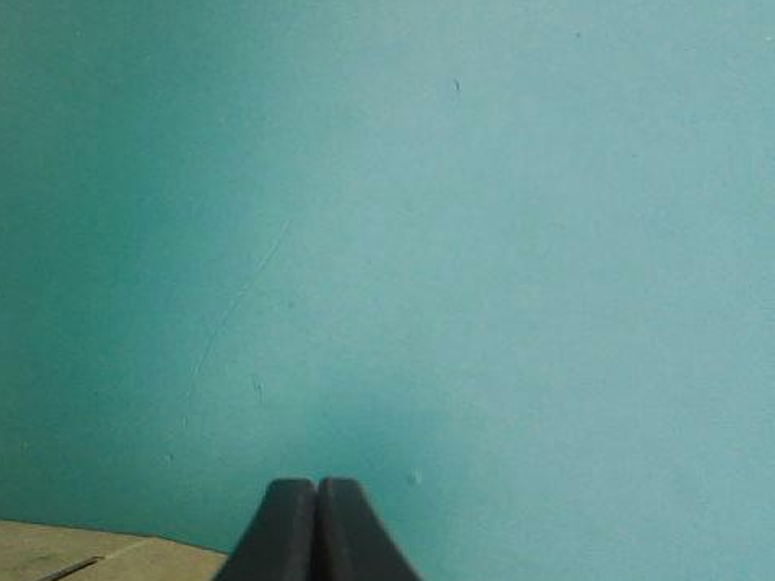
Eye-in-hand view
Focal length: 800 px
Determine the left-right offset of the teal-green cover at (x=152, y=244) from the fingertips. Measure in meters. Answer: 0.068 m to the left
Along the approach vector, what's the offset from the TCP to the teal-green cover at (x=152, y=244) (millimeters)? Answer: 233 mm
